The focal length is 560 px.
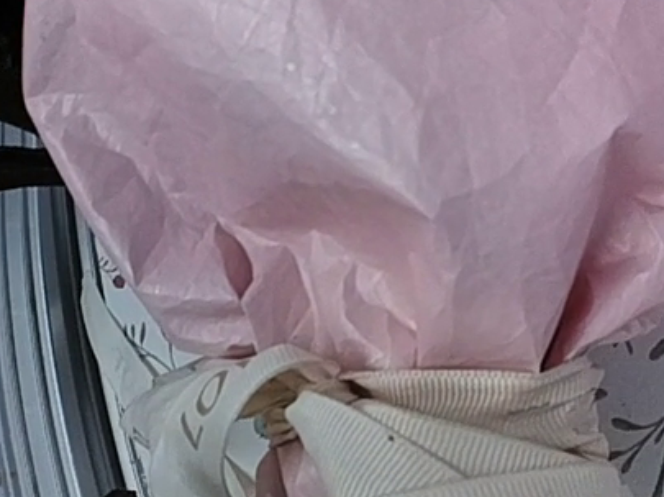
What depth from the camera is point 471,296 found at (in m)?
0.071

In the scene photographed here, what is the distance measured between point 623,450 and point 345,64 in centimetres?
10.9

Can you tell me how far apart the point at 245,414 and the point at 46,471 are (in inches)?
8.51

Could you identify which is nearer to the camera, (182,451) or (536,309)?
(536,309)

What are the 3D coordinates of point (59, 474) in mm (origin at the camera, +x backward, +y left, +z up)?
(-227, 128, -106)

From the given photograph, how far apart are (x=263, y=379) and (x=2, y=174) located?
0.139 metres

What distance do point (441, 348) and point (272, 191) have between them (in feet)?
0.104

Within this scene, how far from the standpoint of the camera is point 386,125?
68 mm

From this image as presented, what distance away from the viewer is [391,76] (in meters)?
0.068

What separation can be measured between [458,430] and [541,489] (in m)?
0.014

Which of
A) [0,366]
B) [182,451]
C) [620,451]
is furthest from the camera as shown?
[0,366]

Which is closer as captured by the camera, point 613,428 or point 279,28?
point 279,28

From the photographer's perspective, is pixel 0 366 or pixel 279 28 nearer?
pixel 279 28

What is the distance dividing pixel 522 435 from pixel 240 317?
0.156ft

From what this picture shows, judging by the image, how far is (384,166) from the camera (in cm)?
6.8

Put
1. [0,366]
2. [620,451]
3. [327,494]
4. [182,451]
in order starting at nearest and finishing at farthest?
1. [327,494]
2. [182,451]
3. [620,451]
4. [0,366]

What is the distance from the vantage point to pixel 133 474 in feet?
0.680

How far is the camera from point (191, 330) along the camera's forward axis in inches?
3.73

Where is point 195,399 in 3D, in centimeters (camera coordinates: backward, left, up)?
(-8.8, 2.2, -2.5)

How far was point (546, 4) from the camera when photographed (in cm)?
6.6

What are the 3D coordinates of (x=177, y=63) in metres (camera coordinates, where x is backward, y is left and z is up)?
(-0.074, 0.022, 0.026)

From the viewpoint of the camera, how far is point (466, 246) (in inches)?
2.71

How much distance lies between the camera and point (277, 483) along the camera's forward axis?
0.277 ft
